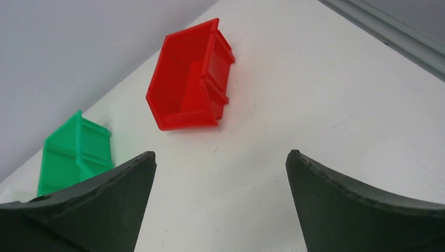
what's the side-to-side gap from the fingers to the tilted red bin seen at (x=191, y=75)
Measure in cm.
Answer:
left 5.6 cm
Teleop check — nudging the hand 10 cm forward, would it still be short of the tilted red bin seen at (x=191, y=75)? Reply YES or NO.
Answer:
YES
